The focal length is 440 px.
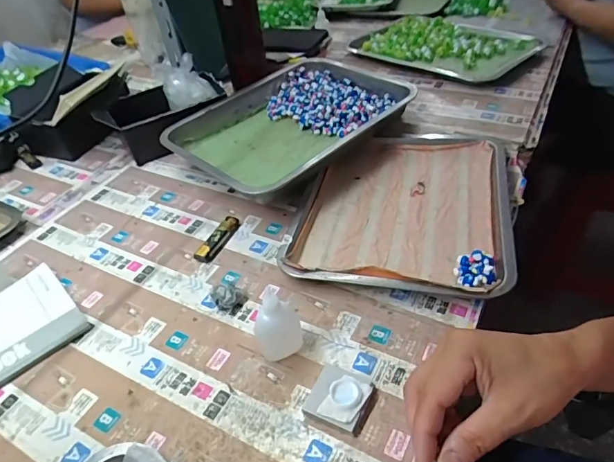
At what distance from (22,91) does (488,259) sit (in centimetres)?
81.2

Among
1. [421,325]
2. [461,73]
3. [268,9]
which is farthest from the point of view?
[268,9]

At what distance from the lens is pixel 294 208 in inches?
23.73

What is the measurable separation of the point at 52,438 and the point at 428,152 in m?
0.561

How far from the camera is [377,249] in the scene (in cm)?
52.4

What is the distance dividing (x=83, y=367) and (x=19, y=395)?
61 mm

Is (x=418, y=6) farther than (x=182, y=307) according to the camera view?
Yes

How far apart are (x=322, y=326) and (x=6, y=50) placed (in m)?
0.988

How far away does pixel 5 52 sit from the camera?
0.983 meters

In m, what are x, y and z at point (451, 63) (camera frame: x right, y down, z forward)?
(0.257, -0.295, 0.774)

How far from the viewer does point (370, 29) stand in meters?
0.945

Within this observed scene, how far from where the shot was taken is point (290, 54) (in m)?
0.798

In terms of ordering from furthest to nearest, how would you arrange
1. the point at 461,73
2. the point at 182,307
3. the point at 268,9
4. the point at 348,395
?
1. the point at 268,9
2. the point at 461,73
3. the point at 182,307
4. the point at 348,395

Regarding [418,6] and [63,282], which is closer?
[63,282]

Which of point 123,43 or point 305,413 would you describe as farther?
point 123,43

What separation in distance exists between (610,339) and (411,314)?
0.613 feet

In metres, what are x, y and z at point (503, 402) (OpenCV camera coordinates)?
(0.121, 0.105, 0.262)

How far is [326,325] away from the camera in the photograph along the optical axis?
0.456 meters

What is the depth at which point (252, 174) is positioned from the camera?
0.645 metres

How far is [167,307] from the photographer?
1.632 ft

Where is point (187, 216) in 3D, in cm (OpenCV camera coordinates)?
(-16.7, -2.0, 61.6)

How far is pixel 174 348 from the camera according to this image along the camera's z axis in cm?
45.4

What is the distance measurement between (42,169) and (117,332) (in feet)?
1.360
